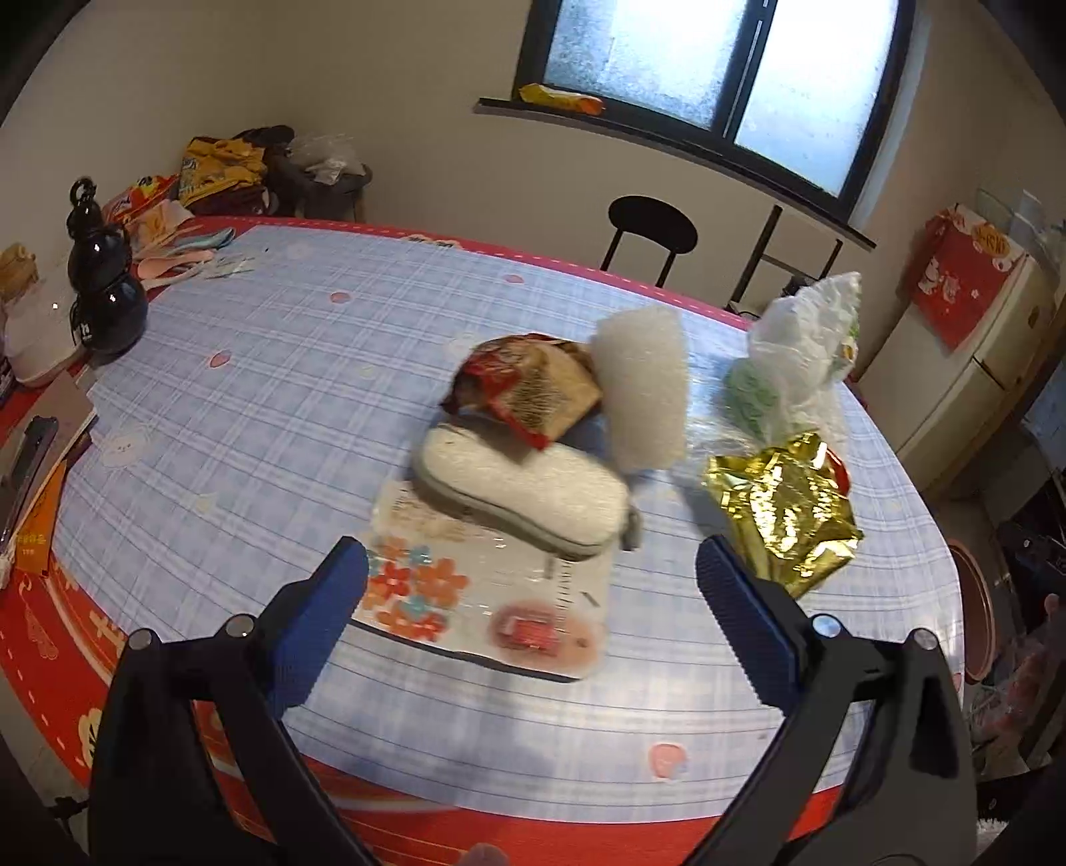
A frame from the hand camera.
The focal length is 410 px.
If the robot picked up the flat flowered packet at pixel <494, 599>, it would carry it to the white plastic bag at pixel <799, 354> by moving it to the right in the frame.
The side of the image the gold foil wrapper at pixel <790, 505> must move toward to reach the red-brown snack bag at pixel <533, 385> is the left.
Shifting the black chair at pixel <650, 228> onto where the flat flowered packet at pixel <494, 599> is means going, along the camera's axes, 33.0 centimetres left, 62.3 centimetres down and 72.2 centimetres back.
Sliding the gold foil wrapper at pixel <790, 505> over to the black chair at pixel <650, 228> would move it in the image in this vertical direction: up.
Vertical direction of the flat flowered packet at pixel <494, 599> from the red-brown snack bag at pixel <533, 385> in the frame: down
